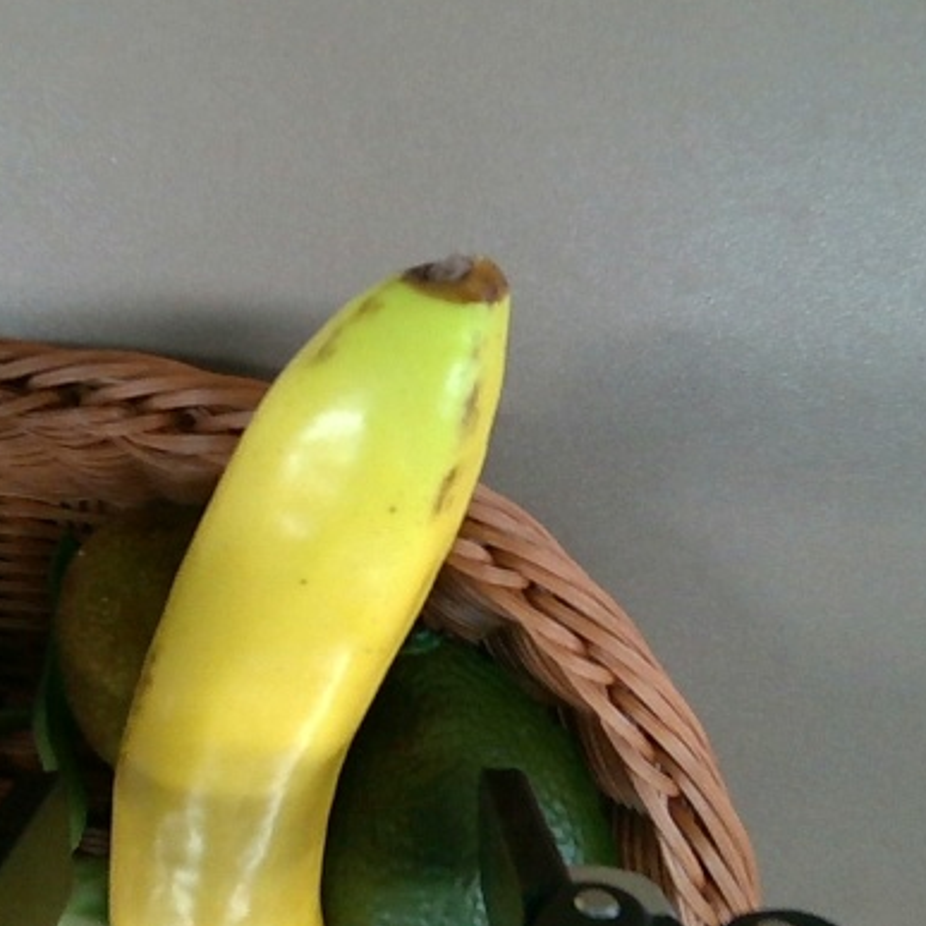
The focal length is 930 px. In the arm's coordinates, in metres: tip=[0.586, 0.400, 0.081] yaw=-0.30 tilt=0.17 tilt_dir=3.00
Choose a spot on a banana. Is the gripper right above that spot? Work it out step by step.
Banana: at (293, 635)
Where the gripper would land: (272, 805)
Offset right in the picture ≈ 0.008 m
Offset up in the picture ≈ 0.036 m
Picture right, in the arm's axes = (cos(yaw), sin(yaw)) = (cos(-0.30), sin(-0.30)) = (0.955, -0.296)
Picture up, in the arm's axes = (-sin(yaw), cos(yaw)) = (0.296, 0.955)
Move = offset right · picture right + offset up · picture up = 0.008 · (0.955, -0.296) + 0.036 · (0.296, 0.955) = (0.018, 0.032) m
Goal = tip + move = (0.586, 0.400) + (0.018, 0.032) = (0.604, 0.432) m
Length of the move = √(0.018² + 0.032²) = 0.037 m
Lined up (within 0.02 m)? 0.037 ≥ 0.02, so no
